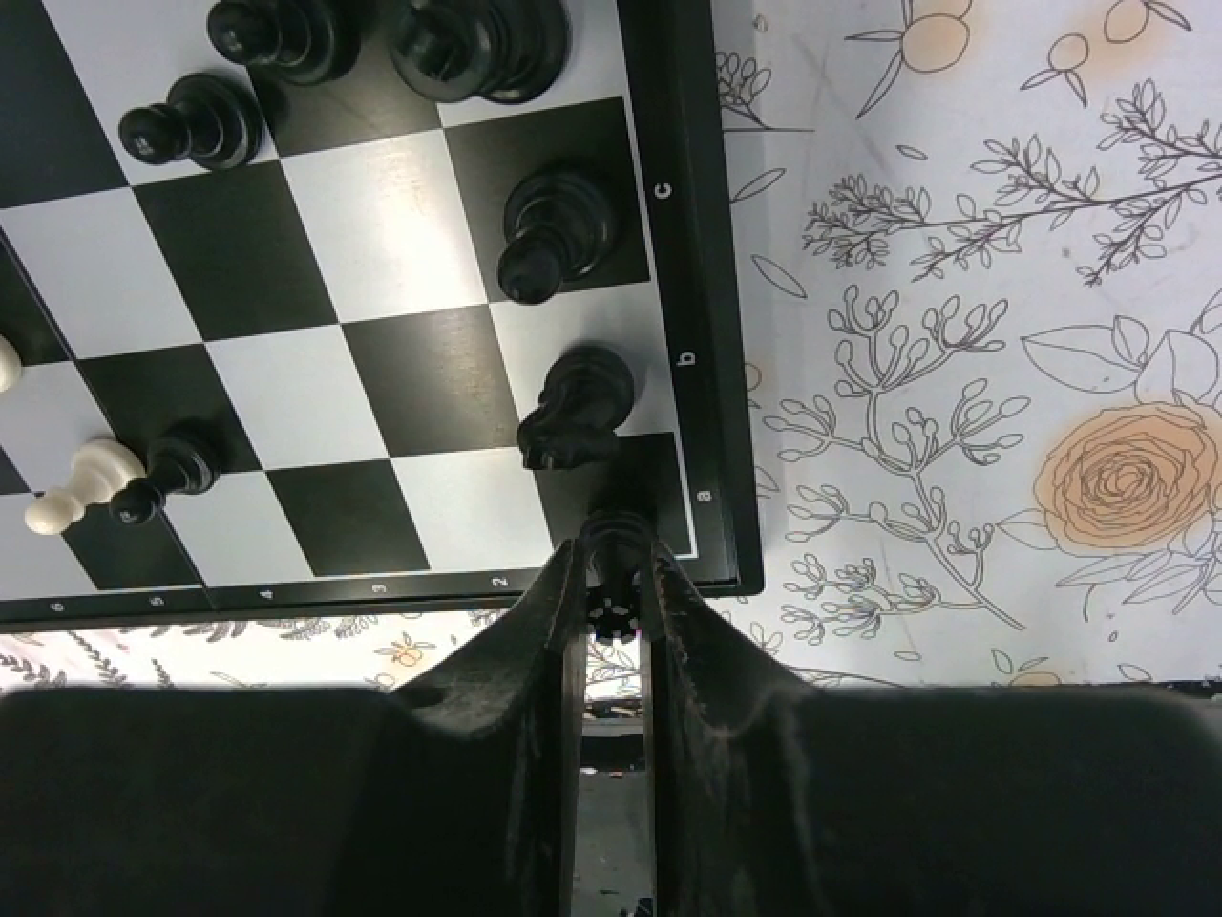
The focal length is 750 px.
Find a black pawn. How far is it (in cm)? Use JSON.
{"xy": [210, 123], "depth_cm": 12.3}
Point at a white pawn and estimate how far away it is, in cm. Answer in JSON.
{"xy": [104, 467], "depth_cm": 16.7}
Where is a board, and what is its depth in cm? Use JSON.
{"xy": [298, 304], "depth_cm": 14.8}
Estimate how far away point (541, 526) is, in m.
0.170
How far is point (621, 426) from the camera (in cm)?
15.5
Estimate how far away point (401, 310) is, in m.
0.147
